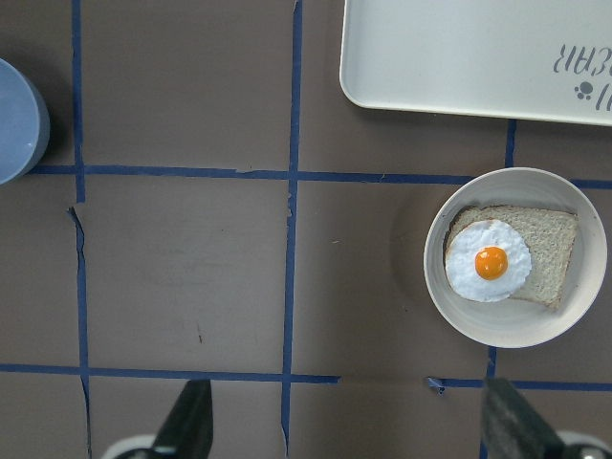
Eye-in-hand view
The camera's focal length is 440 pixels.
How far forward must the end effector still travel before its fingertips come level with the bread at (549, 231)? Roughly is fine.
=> 13 in
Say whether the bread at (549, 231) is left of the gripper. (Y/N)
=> N
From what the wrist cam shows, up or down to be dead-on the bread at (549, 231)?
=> up
